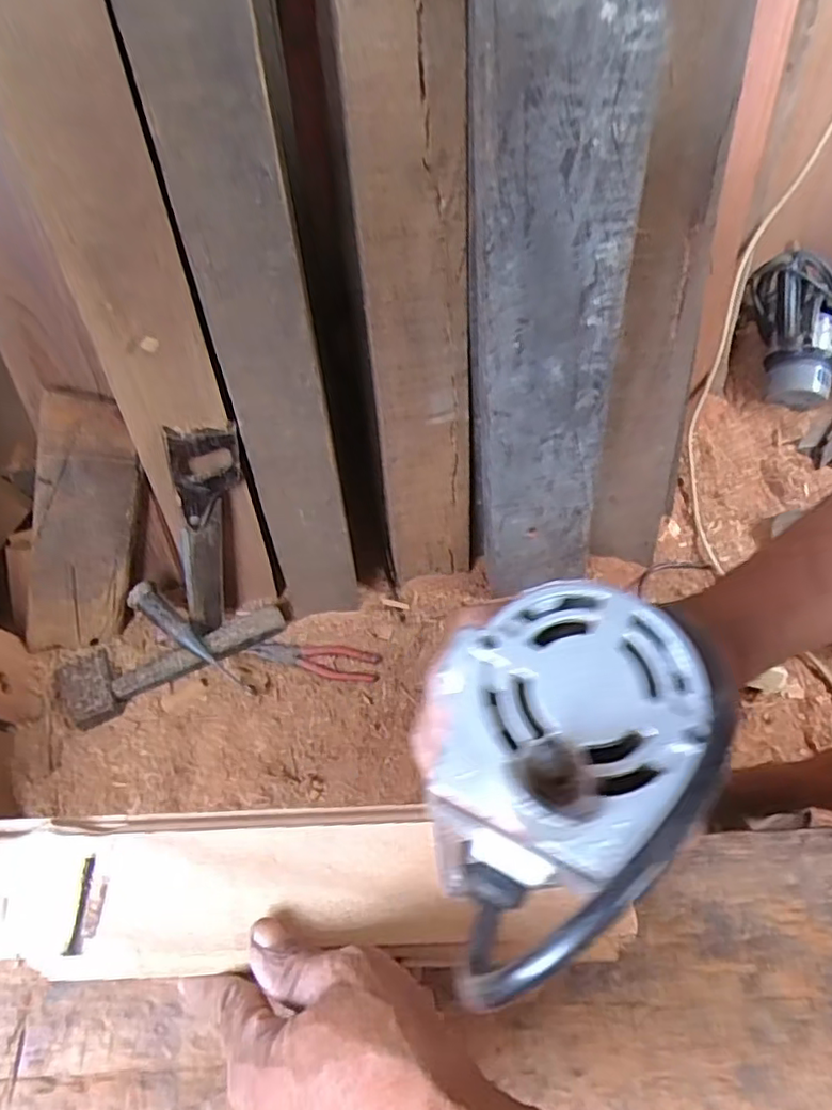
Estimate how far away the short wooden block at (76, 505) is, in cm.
91.2
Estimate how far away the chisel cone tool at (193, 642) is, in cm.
97.0
